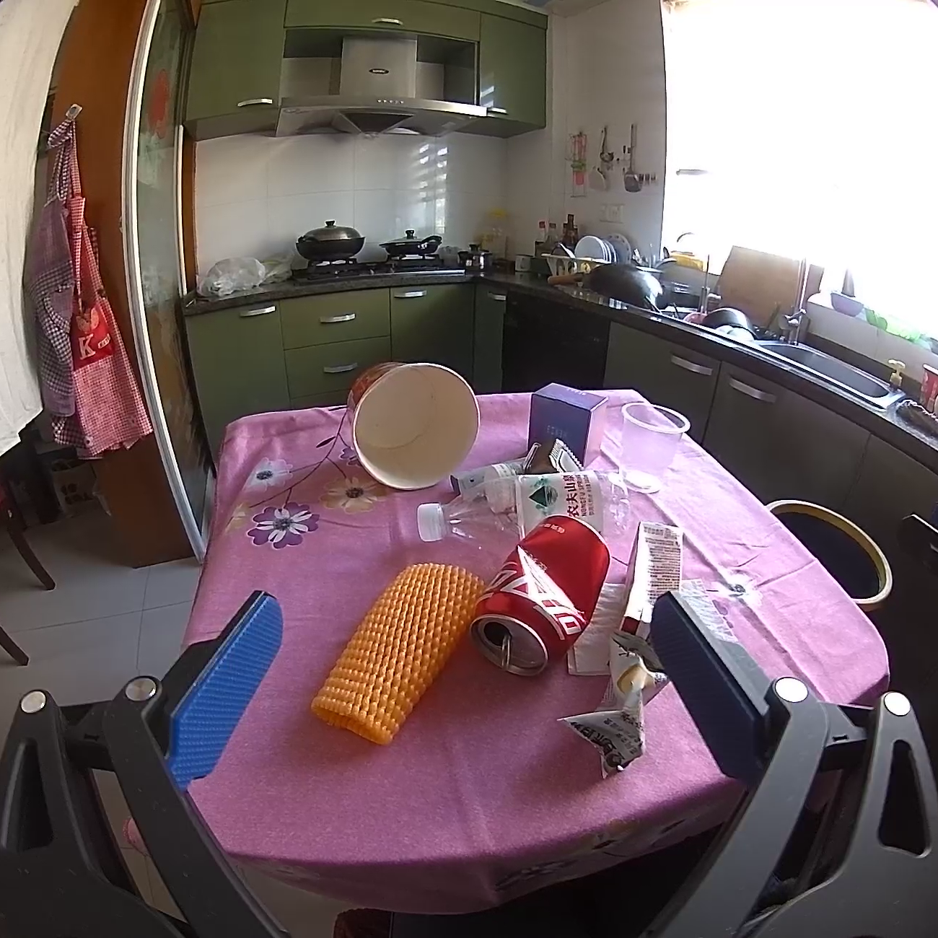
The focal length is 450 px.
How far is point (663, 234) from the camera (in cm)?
148.5
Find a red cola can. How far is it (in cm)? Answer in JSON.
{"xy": [539, 600], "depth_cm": 25.6}
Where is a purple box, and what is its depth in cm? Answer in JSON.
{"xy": [571, 415], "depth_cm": 48.7}
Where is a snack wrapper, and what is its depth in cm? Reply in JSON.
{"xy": [611, 727], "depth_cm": 20.5}
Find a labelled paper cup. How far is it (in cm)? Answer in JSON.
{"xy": [415, 418], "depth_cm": 46.3}
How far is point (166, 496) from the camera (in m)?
1.189
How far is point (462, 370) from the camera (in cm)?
205.3
